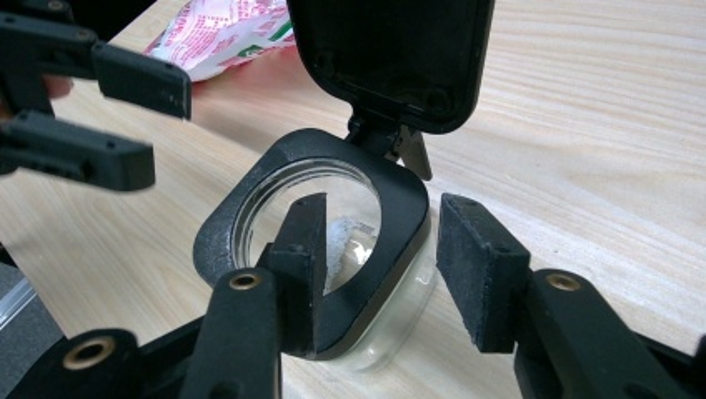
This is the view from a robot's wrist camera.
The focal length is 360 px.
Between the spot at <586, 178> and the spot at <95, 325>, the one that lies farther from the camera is the spot at <95, 325>.
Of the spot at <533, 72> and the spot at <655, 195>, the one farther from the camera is the spot at <533, 72>.
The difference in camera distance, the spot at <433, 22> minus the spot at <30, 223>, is -0.201 m.
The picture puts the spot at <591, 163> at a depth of 0.198 m.
